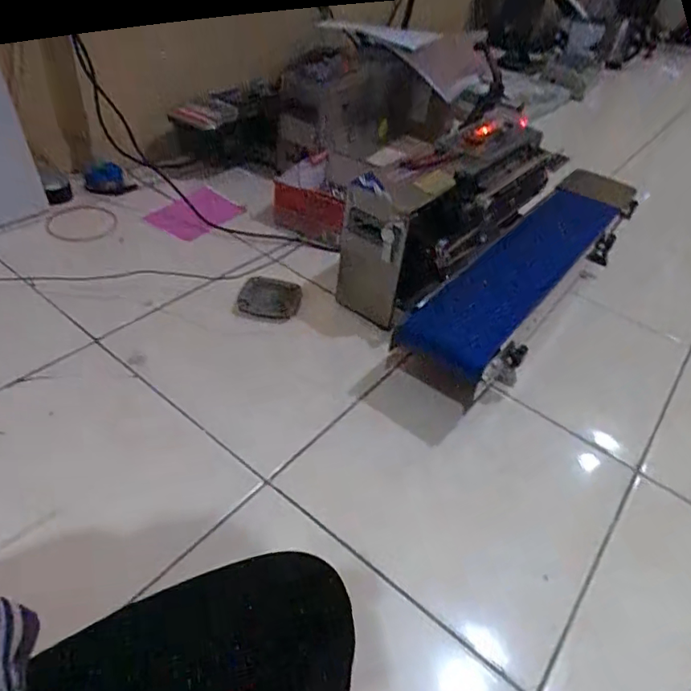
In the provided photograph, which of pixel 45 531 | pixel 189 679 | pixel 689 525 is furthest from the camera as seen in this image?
pixel 689 525

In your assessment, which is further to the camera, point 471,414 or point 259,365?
point 259,365

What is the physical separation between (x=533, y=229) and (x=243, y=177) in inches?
35.27

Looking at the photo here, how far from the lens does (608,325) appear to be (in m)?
1.119

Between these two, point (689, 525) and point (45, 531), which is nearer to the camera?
point (45, 531)

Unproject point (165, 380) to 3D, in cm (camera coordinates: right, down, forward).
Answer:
(-35.0, 6.8, 103.8)

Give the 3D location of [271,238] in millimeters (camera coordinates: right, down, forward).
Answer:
(-174, -251, 1245)

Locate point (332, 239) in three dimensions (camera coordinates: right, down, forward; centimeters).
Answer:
(-3.2, -25.7, 128.4)

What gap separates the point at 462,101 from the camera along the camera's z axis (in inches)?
70.00

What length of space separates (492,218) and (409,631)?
0.743 m

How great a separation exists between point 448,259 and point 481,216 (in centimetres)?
12.8

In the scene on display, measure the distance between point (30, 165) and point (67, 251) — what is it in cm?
28.5

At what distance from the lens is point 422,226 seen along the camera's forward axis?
0.882 m

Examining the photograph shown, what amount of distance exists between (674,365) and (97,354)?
3.568 ft

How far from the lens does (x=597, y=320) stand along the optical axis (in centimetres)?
111.8

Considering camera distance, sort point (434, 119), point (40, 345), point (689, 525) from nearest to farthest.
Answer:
point (689, 525) < point (40, 345) < point (434, 119)

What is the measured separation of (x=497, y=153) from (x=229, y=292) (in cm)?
60.5

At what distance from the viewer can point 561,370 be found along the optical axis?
0.981m

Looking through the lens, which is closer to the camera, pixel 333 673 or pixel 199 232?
pixel 333 673

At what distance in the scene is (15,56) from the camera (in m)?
1.237

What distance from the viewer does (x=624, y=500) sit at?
0.795 meters

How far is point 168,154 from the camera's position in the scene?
1371mm

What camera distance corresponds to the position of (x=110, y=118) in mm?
1265
